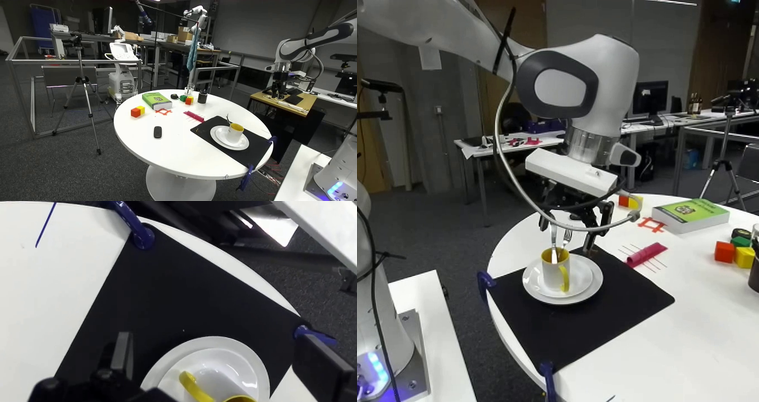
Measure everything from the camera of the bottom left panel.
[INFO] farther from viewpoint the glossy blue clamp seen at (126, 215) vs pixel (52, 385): The glossy blue clamp seen at (126, 215).
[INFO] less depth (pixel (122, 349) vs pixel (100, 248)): Pixel (122, 349).
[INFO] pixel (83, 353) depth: 0.437 m.
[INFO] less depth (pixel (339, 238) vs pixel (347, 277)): Pixel (339, 238).
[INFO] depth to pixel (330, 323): 1.529 m.
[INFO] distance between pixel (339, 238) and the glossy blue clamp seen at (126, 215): 0.355 m.
